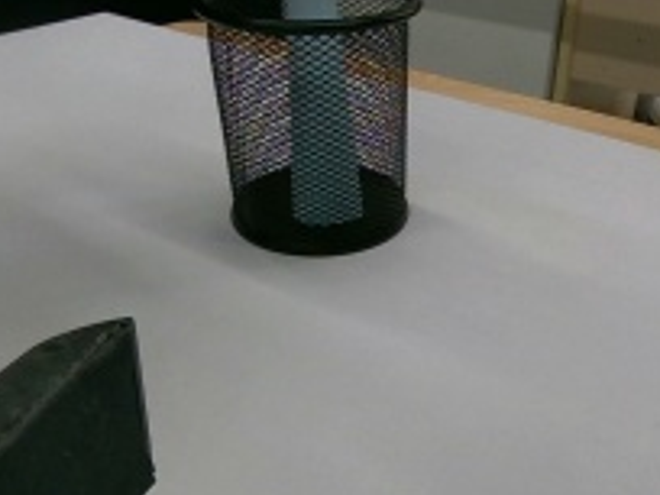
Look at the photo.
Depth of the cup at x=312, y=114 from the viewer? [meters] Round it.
Looks like 0.28 meters.
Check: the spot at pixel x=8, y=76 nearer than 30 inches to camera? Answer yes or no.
Yes.
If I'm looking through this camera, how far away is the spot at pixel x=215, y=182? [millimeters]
Roughly 374 millimeters.
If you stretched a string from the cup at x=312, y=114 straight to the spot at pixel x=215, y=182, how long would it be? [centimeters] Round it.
Roughly 11 centimeters.
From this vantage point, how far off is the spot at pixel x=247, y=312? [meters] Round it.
The spot at pixel x=247, y=312 sits about 0.27 meters away.
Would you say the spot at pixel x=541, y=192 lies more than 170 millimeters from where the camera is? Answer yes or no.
Yes.
